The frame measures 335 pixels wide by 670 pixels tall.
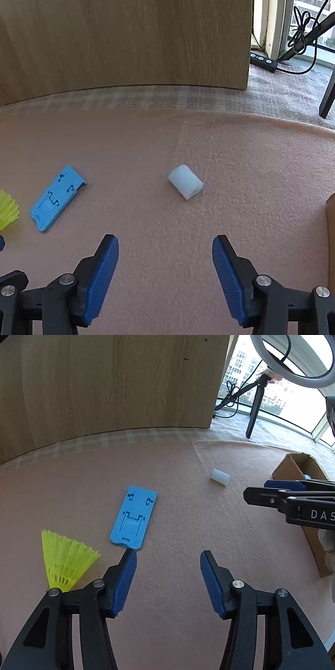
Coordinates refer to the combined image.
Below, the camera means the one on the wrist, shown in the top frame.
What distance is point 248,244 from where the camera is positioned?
0.526 feet

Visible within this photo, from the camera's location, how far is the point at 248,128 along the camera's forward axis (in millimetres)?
221

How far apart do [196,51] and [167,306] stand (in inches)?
10.93

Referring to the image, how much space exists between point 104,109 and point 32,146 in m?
0.13

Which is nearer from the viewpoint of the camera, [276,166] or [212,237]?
[212,237]

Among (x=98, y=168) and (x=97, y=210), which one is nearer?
(x=97, y=210)

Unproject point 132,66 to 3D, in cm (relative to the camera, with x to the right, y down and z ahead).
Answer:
(-4.8, -14.4, 26.9)

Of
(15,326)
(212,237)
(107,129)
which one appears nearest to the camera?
(15,326)

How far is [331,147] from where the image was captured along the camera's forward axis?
0.634ft

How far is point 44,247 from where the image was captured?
0.19 meters

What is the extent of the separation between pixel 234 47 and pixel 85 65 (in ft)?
0.71

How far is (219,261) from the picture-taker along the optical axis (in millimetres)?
98

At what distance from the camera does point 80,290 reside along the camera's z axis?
0.07 meters

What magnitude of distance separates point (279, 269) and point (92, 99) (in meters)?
0.32

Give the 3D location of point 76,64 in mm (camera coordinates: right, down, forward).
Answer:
(-141, -165, 280)

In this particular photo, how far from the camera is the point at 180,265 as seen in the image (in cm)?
16.1

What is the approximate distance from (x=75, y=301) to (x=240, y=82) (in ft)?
0.93

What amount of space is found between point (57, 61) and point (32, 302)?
0.34 meters

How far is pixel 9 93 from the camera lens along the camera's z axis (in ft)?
1.14

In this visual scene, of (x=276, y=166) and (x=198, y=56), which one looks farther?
(x=198, y=56)

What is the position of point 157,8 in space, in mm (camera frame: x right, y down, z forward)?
(-11, -193, 198)

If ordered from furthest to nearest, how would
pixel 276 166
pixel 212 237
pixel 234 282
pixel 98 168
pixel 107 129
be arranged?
pixel 107 129 → pixel 98 168 → pixel 276 166 → pixel 212 237 → pixel 234 282

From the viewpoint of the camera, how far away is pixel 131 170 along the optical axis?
21.7cm
